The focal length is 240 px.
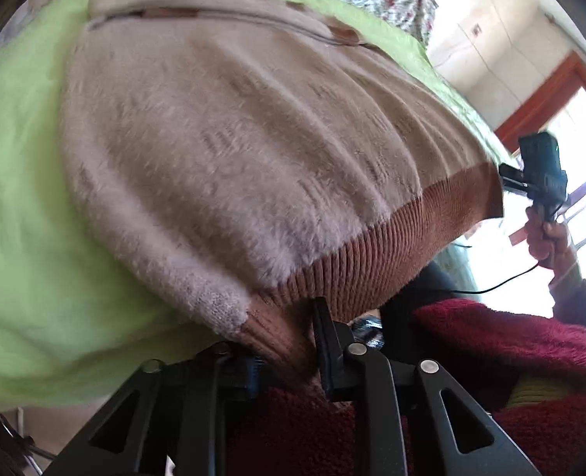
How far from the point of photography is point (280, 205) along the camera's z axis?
9.5 centimetres

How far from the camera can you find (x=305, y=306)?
100 mm

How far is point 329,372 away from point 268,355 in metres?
0.024

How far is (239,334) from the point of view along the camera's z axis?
7.6 cm

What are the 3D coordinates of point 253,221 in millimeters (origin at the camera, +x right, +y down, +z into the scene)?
(-14, -6, 88)

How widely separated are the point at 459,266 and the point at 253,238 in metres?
0.991

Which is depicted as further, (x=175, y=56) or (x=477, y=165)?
(x=477, y=165)

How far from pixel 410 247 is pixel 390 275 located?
2.4 cm

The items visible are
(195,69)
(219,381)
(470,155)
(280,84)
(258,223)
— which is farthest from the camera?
(470,155)

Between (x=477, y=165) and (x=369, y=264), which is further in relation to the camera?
(x=477, y=165)

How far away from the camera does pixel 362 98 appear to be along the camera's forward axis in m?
0.165

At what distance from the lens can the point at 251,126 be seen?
0.350 feet

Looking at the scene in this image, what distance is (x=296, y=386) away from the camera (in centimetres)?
8.4

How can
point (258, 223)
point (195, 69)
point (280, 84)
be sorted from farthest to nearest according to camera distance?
point (280, 84) → point (195, 69) → point (258, 223)

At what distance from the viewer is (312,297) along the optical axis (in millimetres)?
103

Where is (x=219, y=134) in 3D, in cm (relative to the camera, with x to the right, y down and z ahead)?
(-3.2, -4.6, 9.6)

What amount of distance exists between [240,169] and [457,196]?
19.9 centimetres

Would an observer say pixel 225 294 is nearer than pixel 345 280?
Yes

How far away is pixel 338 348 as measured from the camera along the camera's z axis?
0.075 m

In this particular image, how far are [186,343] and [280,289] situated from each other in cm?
4.3

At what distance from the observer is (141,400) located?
45 millimetres

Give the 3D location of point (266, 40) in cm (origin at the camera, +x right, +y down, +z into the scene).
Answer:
(-2.6, -19.8, 18.0)

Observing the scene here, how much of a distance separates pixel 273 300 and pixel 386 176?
0.334 feet
